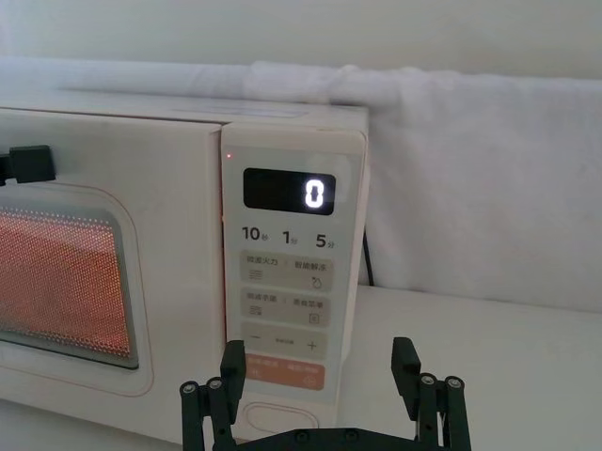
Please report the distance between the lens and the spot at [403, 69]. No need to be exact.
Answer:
It's 45 centimetres away.
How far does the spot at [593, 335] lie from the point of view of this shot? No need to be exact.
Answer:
47 centimetres, roughly.
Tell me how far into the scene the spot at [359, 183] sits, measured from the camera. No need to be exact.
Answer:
Close to 20 centimetres.
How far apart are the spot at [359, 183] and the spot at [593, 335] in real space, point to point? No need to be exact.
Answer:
About 46 centimetres, straight-line.
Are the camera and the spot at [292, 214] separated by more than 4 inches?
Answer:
yes
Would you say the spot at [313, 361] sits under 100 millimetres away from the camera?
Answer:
no
